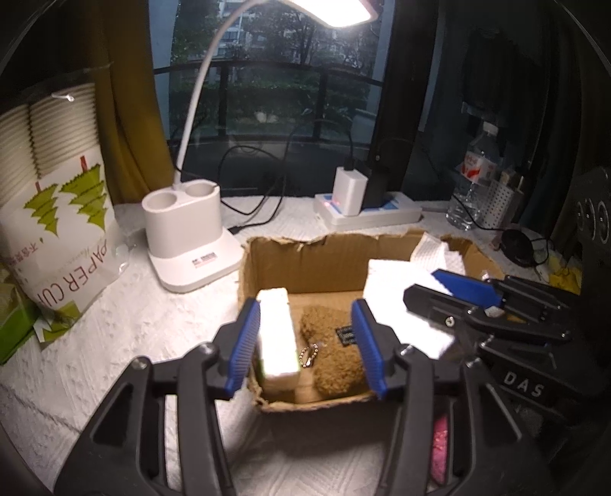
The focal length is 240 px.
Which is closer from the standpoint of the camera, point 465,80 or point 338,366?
point 338,366

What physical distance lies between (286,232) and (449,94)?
2104 mm

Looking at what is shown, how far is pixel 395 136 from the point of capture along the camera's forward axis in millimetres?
416

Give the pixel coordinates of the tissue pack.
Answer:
(277, 335)

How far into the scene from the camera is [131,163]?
0.259 metres

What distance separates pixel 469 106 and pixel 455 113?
298mm

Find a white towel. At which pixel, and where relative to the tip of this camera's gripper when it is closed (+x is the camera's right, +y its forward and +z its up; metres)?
(397,290), offset (0.067, 0.024, 0.004)

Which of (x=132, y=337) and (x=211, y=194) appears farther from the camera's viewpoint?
(x=211, y=194)

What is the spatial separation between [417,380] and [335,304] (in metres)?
0.162

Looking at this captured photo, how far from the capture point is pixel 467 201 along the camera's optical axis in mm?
366

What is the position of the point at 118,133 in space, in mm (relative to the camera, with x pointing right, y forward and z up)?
(-252, 214, 154)

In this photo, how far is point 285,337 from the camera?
136 mm

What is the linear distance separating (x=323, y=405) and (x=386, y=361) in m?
0.043

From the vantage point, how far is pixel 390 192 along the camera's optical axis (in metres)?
0.416

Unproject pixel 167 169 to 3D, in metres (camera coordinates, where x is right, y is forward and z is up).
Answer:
(-0.204, 0.296, 0.115)

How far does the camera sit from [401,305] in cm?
14.4

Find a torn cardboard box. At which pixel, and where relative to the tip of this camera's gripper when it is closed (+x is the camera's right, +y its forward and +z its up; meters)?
[328, 255], offset (0.023, 0.074, 0.027)

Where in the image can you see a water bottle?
[472,187]

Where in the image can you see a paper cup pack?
(50,213)

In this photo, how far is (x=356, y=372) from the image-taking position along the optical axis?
14.4 centimetres

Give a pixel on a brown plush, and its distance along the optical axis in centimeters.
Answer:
[332, 343], 15.4 centimeters

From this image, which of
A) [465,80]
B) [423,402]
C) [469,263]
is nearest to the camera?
[423,402]

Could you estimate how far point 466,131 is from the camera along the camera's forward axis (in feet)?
4.516
